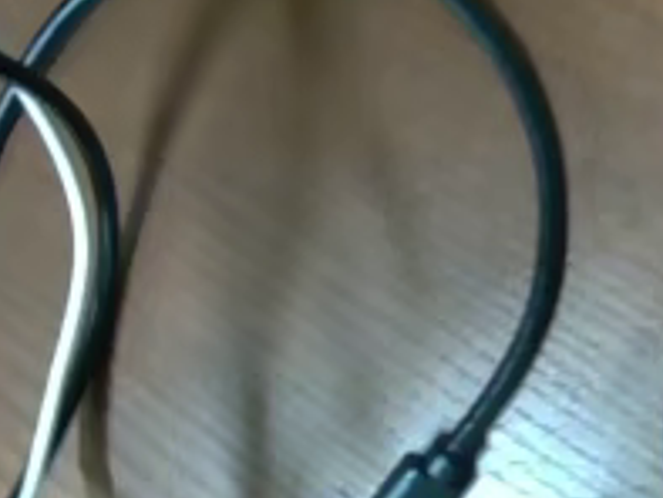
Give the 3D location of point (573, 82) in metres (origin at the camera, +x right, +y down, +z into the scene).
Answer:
(0.049, -0.034, 0.219)

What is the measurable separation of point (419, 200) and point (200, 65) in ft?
0.20

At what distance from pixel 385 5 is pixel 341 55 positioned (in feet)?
0.05

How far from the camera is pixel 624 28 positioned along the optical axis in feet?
0.70

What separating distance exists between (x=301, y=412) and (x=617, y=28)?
0.350ft

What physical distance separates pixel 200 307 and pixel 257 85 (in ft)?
0.17

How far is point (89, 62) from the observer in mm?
272

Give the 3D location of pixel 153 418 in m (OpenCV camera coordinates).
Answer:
(-0.039, 0.039, 0.264)

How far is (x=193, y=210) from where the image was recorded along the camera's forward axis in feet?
0.85

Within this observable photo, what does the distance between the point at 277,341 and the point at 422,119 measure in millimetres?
59

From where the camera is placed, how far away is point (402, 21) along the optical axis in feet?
0.78

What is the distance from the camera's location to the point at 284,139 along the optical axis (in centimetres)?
24.9

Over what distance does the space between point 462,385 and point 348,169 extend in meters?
0.05

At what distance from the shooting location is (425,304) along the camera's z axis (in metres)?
0.23

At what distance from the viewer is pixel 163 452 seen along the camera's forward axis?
26.3 centimetres

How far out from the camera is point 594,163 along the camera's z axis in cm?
21.7

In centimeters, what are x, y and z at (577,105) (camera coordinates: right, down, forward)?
(5.0, -2.9, 21.8)

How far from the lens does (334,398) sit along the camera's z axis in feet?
0.80
